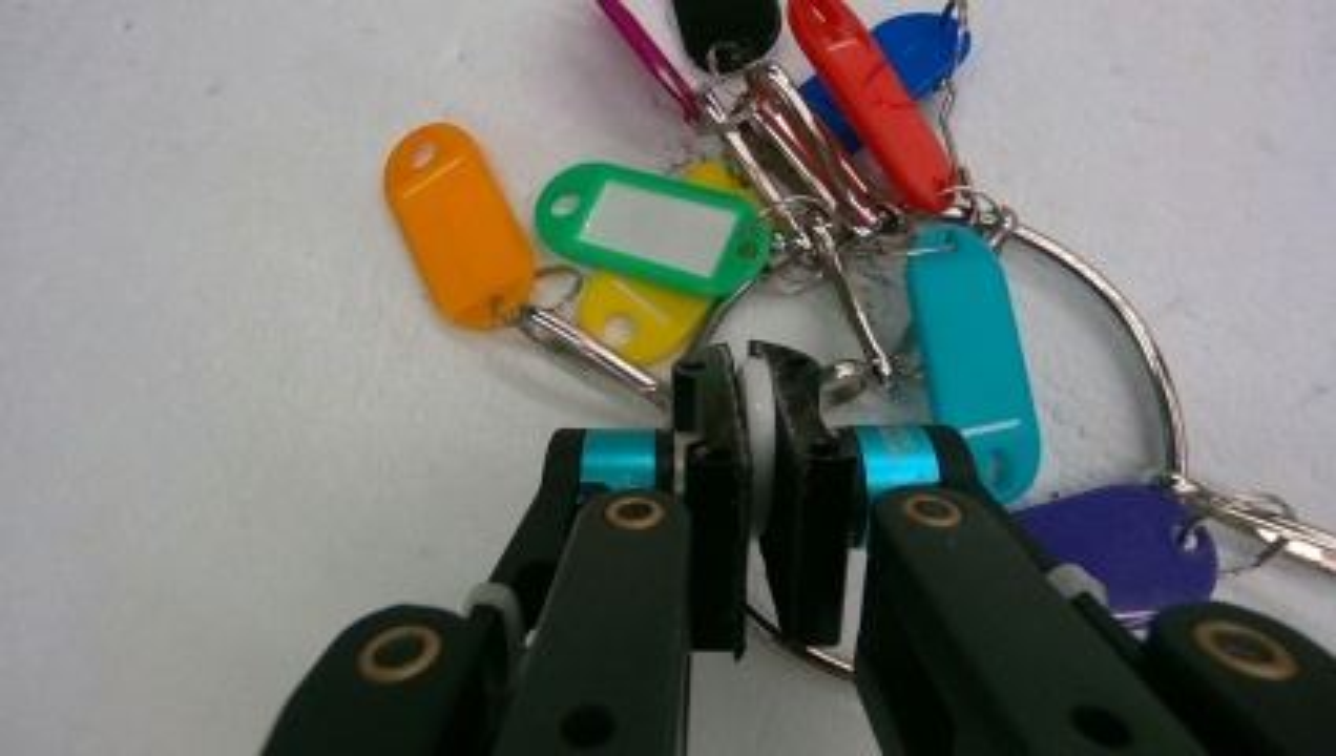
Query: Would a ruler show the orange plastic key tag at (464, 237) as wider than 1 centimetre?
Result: yes
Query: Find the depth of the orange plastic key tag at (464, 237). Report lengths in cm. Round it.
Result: 13
